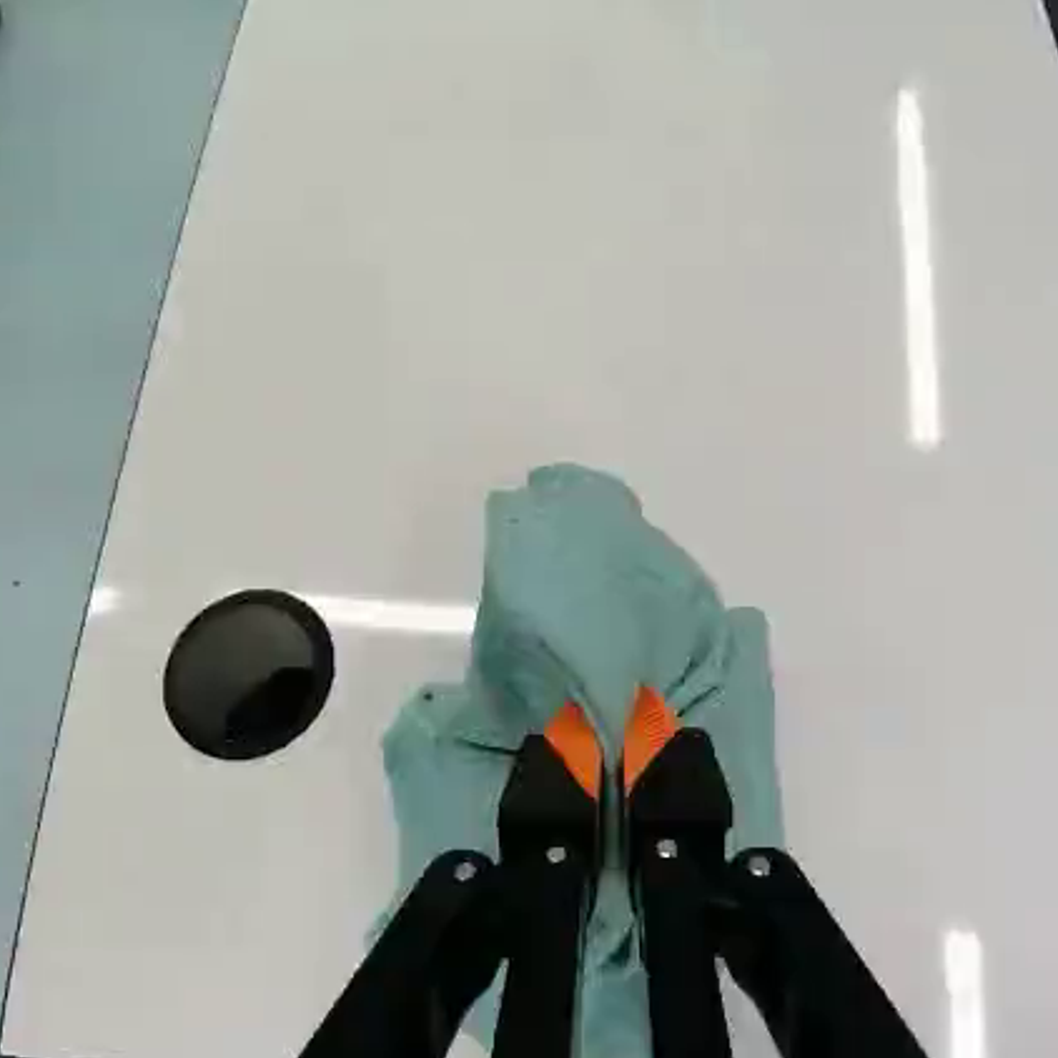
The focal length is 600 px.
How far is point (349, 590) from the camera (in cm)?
31.9
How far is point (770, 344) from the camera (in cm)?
35.6
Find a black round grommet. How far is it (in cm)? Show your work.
Position in the image: (246, 685)
Edge pixels: (184, 738), (312, 611)
Span in the image = sqrt((312 - 184)^2 + (738 - 611)^2) = 180 px
Real span: about 8.8 cm
Distance = focal length * real span / span in the image = 600 * 8.8 / 180 = 29.3 cm
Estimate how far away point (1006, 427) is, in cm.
34.3
